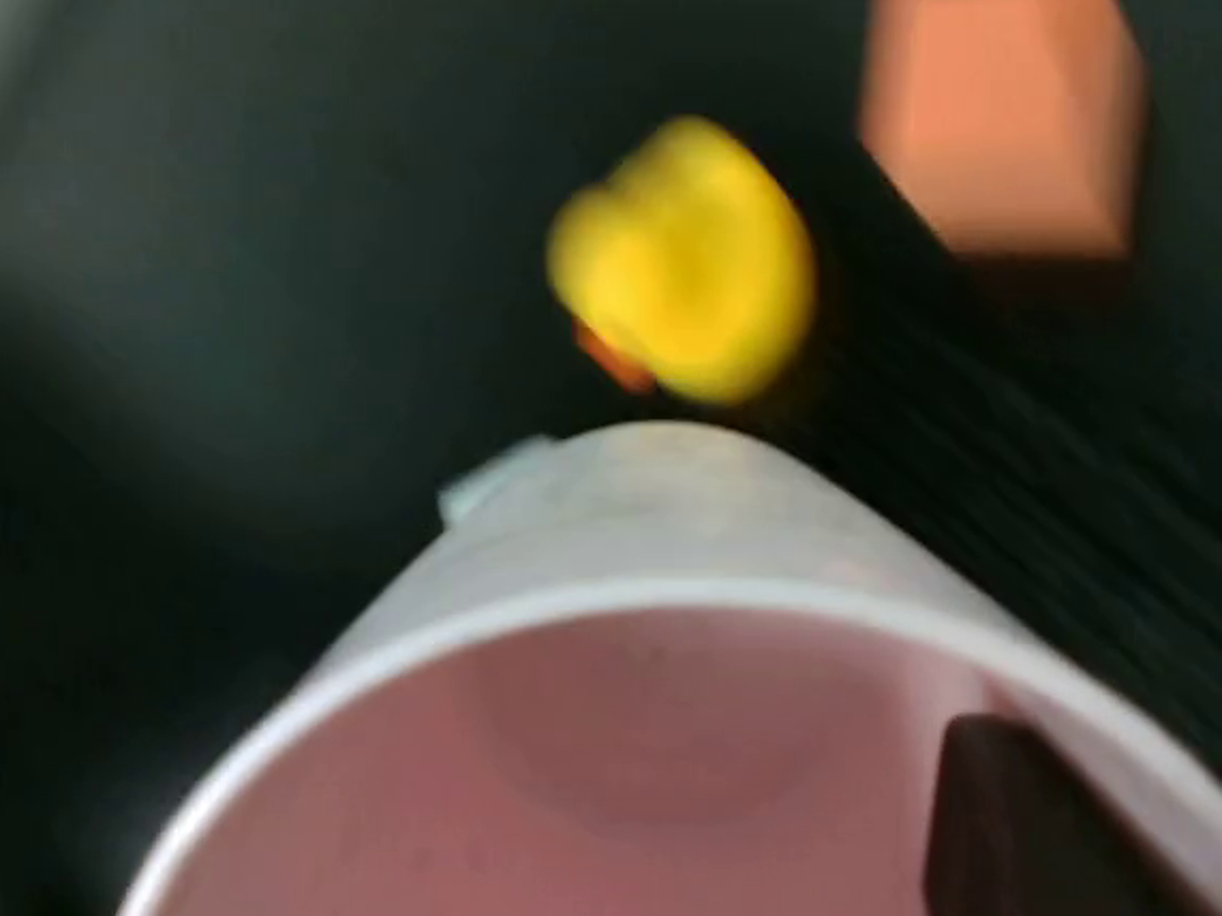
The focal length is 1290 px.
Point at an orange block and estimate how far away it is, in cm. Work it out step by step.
Pixel: (1004, 84)
Edge pixels: (865, 94), (1143, 94)
Size in the image = 1143 − 865 = 278 px
Actual size ≈ 6.7 cm
Depth = focal length × actual size ÷ size in the image = 1290 × 6.7 ÷ 278 = 31.1 cm
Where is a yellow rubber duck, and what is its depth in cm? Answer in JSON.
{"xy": [681, 257], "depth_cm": 32.3}
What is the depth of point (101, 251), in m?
0.493
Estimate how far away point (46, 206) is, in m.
0.516
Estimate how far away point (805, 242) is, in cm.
33.6
